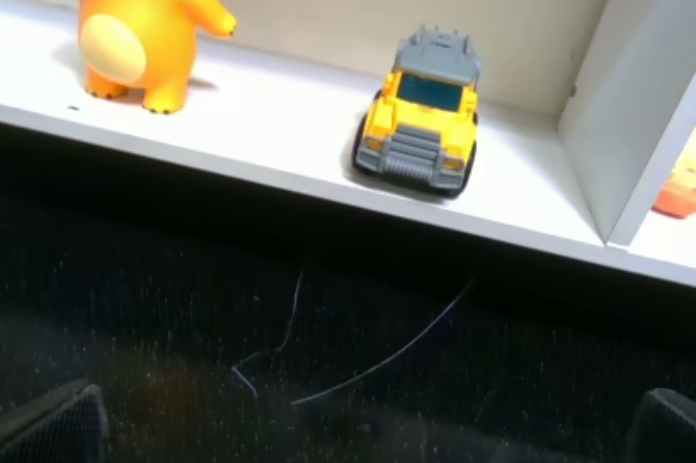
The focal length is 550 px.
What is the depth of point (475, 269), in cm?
41.9
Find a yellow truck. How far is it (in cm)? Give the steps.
Pixel: (417, 128)
Endpoints: (378, 94), (477, 121)
Size in pixels = sqrt((477 - 378)**2 + (121 - 94)**2) = 103 px
Physical size ~ 5.2 cm
Distance from the camera = focal length * physical size / size in pixels = 550 * 5.2 / 103 = 27.8 cm
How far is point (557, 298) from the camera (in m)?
0.407
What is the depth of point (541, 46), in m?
0.417
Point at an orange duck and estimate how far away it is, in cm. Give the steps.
Pixel: (148, 0)
Endpoints: (79, 30), (233, 30)
Size in pixels = 233 - 79 = 154 px
Physical size ~ 8.4 cm
Distance from the camera = focal length * physical size / size in pixels = 550 * 8.4 / 154 = 30.0 cm
